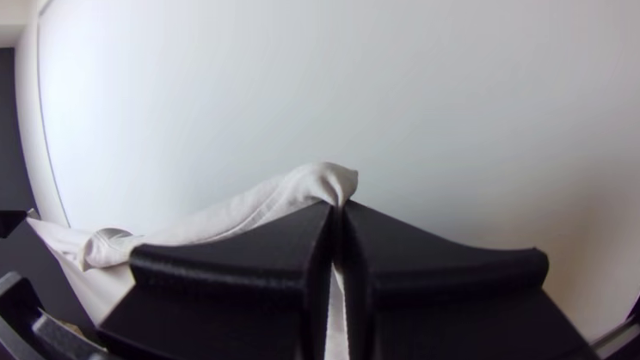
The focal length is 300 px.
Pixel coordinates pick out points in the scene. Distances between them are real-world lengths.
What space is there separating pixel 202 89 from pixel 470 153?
32.2 centimetres

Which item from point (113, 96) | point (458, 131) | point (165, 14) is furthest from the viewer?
point (113, 96)

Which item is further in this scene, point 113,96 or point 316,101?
point 113,96

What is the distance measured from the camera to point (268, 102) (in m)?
0.32

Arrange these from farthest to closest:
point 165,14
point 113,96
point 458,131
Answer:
point 113,96 > point 165,14 > point 458,131

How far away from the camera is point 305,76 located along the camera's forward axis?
0.31 meters

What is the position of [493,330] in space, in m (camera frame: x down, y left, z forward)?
(0.023, -0.024, 0.034)

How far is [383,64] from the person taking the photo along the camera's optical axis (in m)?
0.29

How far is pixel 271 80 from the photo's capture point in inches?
12.37

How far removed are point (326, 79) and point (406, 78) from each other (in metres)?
0.09

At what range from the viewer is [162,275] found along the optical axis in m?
0.04

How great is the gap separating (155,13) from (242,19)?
157mm

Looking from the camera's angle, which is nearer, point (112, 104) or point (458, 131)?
point (458, 131)

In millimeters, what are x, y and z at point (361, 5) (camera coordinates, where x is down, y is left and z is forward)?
(-189, -44, 279)

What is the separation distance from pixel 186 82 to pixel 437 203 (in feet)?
1.10

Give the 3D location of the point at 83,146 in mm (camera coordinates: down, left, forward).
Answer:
(-37, 429, 407)

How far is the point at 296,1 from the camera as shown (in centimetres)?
29.1

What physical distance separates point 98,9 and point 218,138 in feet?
1.22

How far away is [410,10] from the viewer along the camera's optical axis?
0.27m

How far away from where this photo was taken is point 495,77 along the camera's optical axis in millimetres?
267

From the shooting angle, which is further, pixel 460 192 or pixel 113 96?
pixel 113 96

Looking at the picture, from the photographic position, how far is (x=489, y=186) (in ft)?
0.96

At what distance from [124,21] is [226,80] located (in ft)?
0.79
